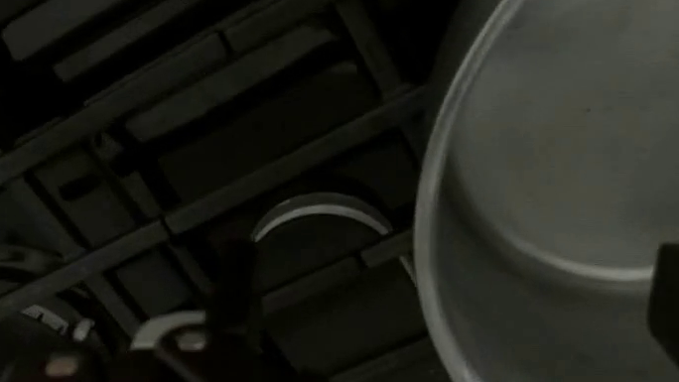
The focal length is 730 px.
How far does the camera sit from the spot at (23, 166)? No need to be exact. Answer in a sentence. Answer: The distance from the camera to the spot at (23, 166) is 27 centimetres.
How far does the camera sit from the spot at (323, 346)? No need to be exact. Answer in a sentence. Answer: The distance from the camera to the spot at (323, 346) is 34 centimetres.
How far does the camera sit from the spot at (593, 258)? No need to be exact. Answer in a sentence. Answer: The distance from the camera to the spot at (593, 258) is 29 centimetres.
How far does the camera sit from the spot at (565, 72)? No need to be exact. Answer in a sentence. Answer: The distance from the camera to the spot at (565, 72) is 26 centimetres.
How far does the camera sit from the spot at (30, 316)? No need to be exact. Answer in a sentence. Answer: The distance from the camera to the spot at (30, 316) is 35 centimetres.
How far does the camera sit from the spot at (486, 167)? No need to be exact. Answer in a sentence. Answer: The distance from the camera to the spot at (486, 167) is 27 centimetres.
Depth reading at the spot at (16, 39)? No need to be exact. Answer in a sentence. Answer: Judging by eye, the spot at (16, 39) is 27 centimetres from the camera.
